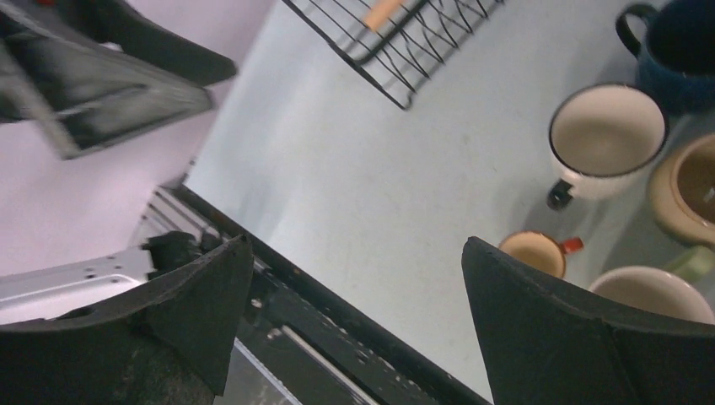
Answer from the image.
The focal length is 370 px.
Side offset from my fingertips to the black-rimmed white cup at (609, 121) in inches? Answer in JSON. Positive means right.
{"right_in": 9.2}
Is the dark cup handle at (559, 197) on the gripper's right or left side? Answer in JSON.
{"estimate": "right"}
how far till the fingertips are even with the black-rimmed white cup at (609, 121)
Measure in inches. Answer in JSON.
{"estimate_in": 7.4}
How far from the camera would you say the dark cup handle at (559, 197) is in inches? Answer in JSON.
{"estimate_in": 13.0}
